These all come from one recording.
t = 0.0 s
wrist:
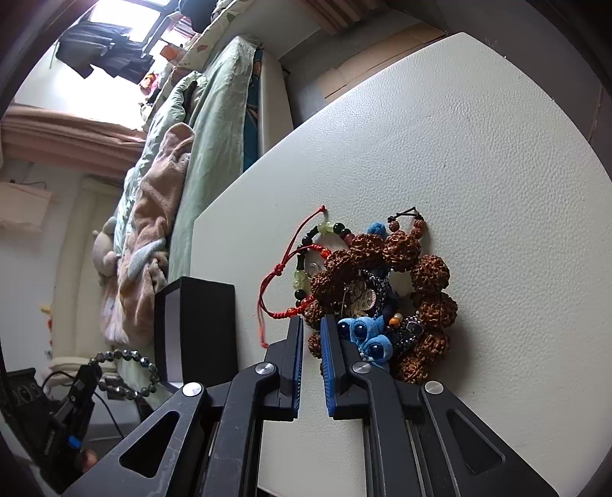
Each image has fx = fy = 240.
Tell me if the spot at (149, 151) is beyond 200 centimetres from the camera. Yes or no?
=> No.
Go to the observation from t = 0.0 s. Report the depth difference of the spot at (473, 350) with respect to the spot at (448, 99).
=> About -2.2 centimetres.
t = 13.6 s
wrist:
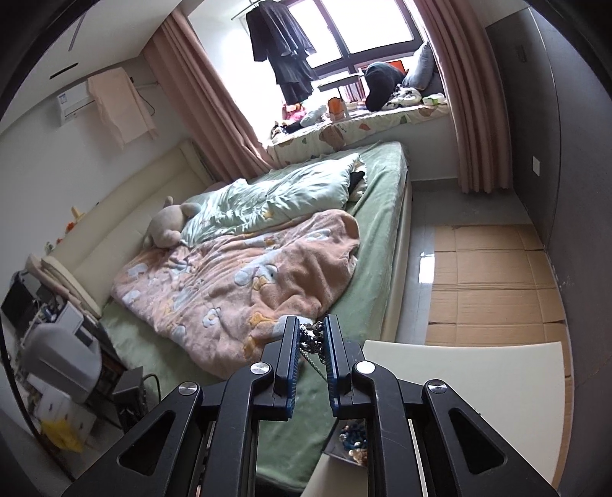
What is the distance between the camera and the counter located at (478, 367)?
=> About 31.2 centimetres.
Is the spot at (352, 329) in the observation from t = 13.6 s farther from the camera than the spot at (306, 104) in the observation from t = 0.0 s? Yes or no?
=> No.
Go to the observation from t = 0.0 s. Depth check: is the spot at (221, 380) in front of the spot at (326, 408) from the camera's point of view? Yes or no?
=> No.
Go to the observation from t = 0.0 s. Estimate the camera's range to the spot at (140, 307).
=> About 34.9 centimetres.
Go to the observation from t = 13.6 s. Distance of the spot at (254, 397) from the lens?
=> About 7.2 centimetres.
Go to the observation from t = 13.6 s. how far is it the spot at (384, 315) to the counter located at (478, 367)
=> About 37.6 centimetres.
